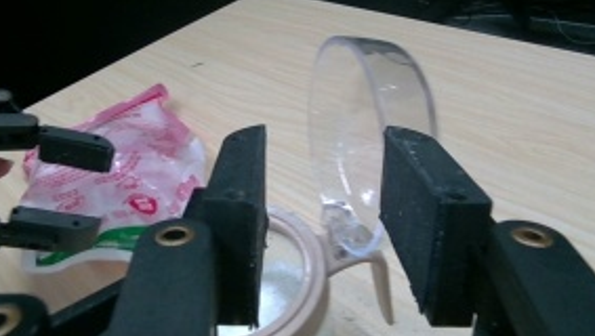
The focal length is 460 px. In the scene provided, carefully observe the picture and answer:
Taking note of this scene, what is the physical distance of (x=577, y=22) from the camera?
172.2 centimetres

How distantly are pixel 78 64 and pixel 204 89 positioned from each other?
33.77 inches

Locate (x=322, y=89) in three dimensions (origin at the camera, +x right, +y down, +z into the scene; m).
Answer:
(0.011, -0.033, 0.192)

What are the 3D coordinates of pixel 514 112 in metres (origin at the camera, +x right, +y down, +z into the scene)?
(0.189, -0.049, 0.400)

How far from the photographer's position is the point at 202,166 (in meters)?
0.371

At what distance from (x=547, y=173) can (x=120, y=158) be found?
326mm

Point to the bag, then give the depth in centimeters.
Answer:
(125, 166), 35.3 centimeters

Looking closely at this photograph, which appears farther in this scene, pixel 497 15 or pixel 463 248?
pixel 497 15

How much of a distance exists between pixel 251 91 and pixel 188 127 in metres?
0.079

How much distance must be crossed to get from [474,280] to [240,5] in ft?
2.144

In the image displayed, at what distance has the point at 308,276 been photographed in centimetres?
19.2

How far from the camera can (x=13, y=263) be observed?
1.113 feet

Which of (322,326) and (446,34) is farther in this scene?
(446,34)

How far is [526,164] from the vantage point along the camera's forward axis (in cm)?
35.2

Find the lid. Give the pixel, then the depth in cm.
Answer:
(356,112), 19.2 cm

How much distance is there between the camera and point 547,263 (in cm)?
6.5

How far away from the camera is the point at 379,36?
53.5cm

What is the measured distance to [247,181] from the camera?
0.255 ft

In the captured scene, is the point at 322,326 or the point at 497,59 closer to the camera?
the point at 322,326
